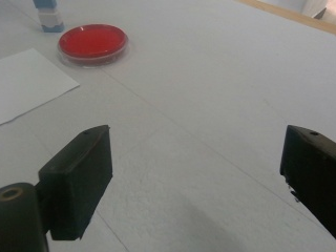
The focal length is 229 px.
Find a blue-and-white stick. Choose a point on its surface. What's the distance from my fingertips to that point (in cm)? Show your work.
Where the fingertips would meet: at (194, 139), depth ≈ 11.2 cm
Blue-and-white stick: at (47, 15), depth ≈ 28.9 cm
Ahead = object depth - fingertip depth = 28.9 - 11.2 = 17.7 cm
Right of the fingertips ≈ -17.2 cm
Down from the fingertips ≈ -14.7 cm
Total distance = sqrt(ahead^2 + right^2 + down^2) = sqrt(17.7^2 + (-17.2)^2 + (-14.7)^2) = 28.7 cm
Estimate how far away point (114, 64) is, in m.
0.257
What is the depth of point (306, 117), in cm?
21.1
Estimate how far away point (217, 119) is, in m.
0.205
